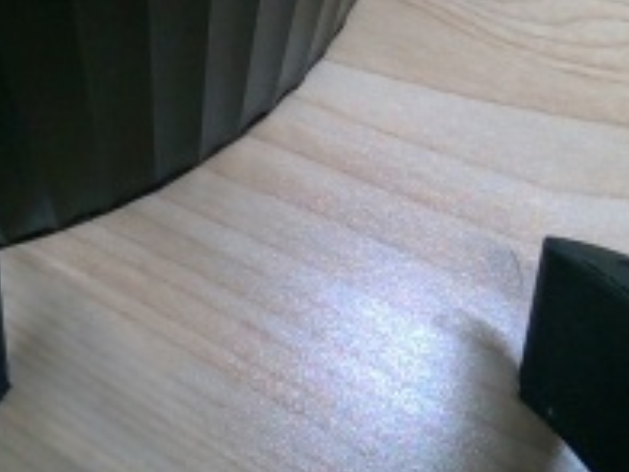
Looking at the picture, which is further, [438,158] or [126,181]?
[438,158]

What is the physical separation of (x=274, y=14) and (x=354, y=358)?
0.052 metres

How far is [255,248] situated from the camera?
0.113m

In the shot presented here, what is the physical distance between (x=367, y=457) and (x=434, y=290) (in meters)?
0.029

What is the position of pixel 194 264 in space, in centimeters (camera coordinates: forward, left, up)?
(11.0, 1.9, -0.5)

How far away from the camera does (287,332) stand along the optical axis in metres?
0.107

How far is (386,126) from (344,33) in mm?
23

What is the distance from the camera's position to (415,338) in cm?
10.9

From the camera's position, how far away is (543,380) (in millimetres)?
95

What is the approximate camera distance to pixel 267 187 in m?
0.119

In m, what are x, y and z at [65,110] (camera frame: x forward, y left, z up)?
(0.083, 0.031, 0.016)

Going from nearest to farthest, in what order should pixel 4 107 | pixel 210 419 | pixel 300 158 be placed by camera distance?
pixel 4 107
pixel 210 419
pixel 300 158

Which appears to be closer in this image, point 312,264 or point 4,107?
point 4,107

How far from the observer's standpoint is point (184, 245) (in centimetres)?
11.1

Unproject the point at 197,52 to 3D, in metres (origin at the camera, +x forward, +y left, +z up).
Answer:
(0.091, 0.016, 0.024)

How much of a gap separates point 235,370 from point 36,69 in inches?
2.03

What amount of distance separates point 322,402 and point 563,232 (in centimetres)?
5.1

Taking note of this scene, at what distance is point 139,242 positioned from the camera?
110 mm

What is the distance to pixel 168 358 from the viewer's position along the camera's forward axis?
0.334 feet

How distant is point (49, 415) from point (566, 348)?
68 millimetres

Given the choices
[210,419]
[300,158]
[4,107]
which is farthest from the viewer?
[300,158]

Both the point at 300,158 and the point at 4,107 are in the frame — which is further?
the point at 300,158

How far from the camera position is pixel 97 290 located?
105 mm
